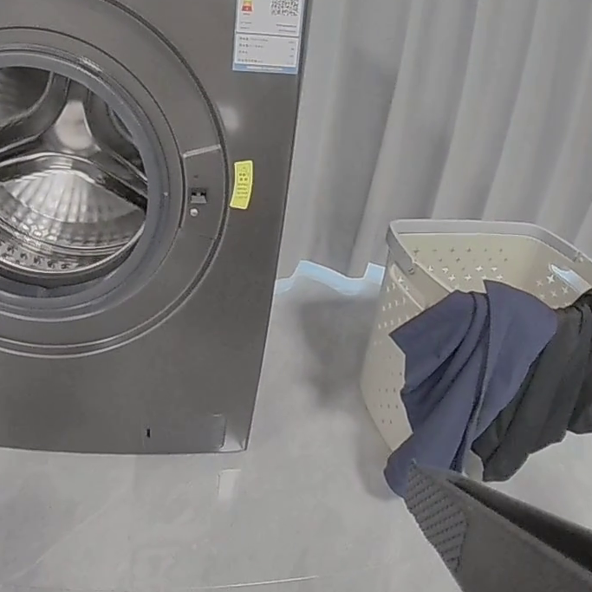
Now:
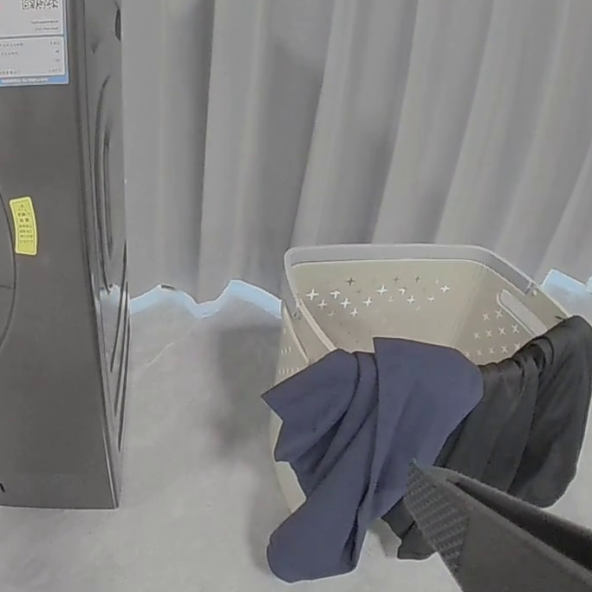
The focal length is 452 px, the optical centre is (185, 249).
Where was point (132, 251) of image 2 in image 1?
hidden
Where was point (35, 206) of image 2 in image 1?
[254, 168]
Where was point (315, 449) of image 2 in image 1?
[433, 376]
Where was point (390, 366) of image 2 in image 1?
[497, 303]
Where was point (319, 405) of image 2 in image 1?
[441, 336]
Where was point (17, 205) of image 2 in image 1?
[240, 167]
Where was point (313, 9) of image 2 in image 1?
[389, 20]
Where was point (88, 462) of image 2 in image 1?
[238, 402]
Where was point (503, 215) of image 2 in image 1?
[537, 205]
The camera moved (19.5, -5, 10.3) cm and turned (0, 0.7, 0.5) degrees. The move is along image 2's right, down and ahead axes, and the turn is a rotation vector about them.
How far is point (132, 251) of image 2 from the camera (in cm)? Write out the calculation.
In image 1: hidden, so can't triangulate
Estimated depth ≈ 103.7 cm
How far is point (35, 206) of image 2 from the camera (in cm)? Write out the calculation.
In image 1: (254, 168)
Lens distortion: small
Without the rotation = (254, 168) rotated by (0, -0.7, -0.5) degrees = (248, 168)
Shift in x = 248 - 35 = 213 px
Pixels from centre = 248 - 185 = 63 px
Depth = (focal length × move right - pixels from centre × move ahead) / shift = (452 × 19.5 - 63 × 10.3) / 213 = (8814 - 648.9) / 213 = 8165.1 / 213 = 38.3 cm
